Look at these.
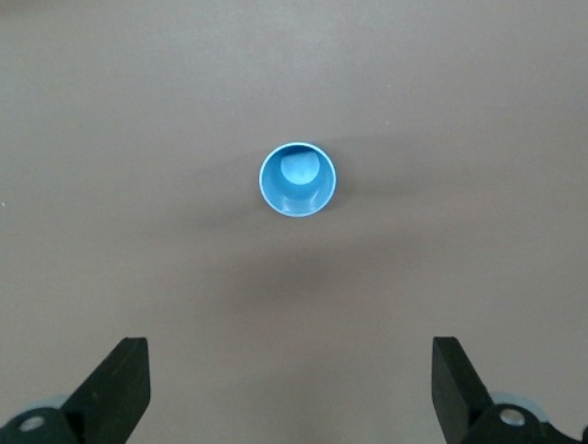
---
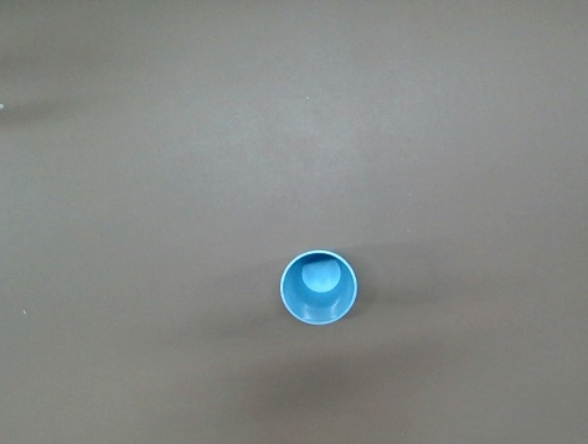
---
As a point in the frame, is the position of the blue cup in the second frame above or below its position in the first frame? below
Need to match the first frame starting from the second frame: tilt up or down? down
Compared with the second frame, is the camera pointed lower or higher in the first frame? lower
